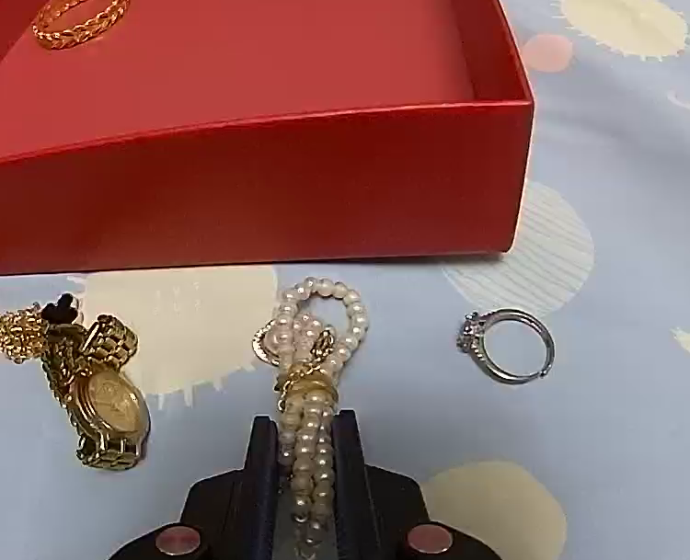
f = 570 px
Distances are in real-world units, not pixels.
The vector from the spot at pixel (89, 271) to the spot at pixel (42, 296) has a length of 1.8 cm.
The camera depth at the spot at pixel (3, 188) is 12.6 cm.
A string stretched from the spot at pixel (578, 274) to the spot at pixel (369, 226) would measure 5.9 cm.
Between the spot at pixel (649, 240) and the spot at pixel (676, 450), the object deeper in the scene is the spot at pixel (649, 240).
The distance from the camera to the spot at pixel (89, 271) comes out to 15.9 cm.
